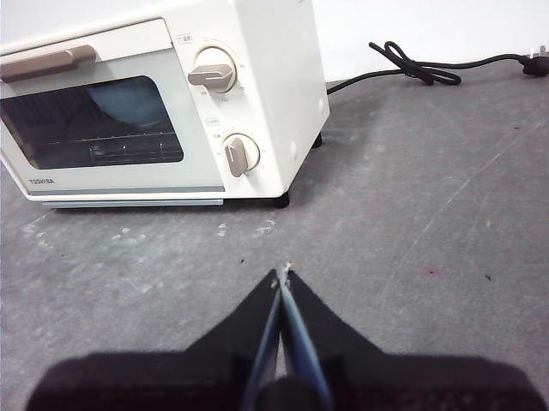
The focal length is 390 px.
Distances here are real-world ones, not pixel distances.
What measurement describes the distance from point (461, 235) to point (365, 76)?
0.442m

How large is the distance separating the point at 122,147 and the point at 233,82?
0.163 m

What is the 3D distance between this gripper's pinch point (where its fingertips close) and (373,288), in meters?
0.170

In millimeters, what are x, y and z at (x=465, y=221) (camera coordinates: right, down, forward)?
(154, 14, 326)

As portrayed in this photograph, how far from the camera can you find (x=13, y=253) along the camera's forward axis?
45.0 cm

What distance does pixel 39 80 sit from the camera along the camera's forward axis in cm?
37.3

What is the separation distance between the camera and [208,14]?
0.950ft

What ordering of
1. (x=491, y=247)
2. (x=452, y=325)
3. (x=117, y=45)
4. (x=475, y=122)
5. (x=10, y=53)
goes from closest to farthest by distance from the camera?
(x=452, y=325) < (x=491, y=247) < (x=117, y=45) < (x=10, y=53) < (x=475, y=122)

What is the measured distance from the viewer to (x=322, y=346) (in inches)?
3.19

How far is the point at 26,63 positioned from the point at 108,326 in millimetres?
241

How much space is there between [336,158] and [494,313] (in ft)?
0.880

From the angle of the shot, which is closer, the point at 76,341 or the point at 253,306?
the point at 253,306

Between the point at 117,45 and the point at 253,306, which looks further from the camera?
the point at 117,45

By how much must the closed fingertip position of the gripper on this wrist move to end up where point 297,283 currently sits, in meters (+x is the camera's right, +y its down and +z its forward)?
(0.005, -0.002, -0.017)

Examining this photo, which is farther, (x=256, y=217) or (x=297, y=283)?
(x=256, y=217)

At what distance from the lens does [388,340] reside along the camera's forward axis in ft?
0.811

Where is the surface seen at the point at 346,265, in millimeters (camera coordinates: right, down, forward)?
(52, 49, 313)

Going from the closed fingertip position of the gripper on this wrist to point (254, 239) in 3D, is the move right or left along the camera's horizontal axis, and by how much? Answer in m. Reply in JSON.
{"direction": "left", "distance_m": 0.026}

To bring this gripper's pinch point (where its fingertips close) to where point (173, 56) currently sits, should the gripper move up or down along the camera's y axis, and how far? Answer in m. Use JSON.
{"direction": "up", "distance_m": 0.148}

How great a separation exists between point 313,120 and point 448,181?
0.165m

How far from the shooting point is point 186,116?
35.3 centimetres

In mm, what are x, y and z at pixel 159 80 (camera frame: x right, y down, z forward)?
(-106, -108, 339)

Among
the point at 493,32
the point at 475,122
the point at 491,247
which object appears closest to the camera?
the point at 491,247

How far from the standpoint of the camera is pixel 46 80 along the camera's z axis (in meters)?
0.373

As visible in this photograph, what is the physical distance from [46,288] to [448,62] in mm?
683

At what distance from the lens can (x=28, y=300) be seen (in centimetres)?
36.6

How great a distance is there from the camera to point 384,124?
0.527m
